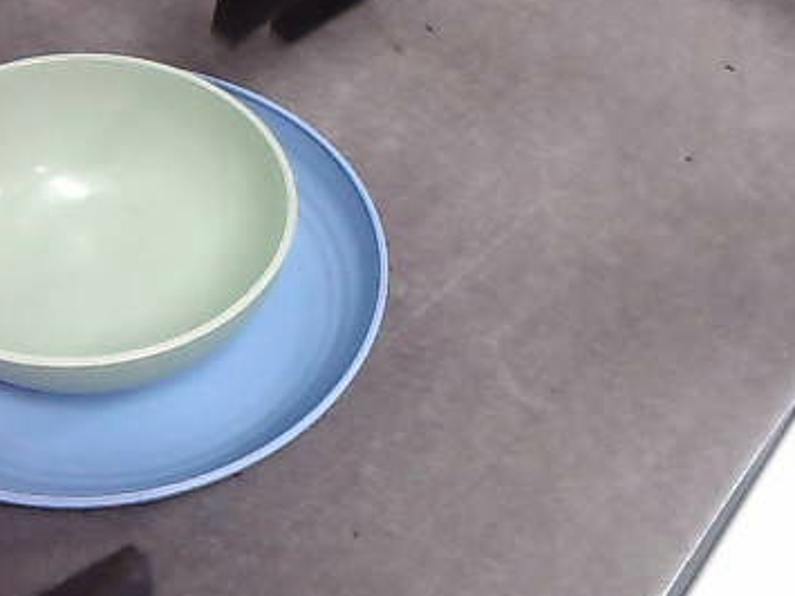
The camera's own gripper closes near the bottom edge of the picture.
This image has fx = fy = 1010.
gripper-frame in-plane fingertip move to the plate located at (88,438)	left 15.7 centimetres; down 9.1 centimetres
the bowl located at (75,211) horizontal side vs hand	left
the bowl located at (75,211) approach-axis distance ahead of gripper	29.7 centimetres
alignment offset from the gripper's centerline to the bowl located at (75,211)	left 18.5 centimetres; down 3.0 centimetres
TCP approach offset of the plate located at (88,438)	21.7 centimetres
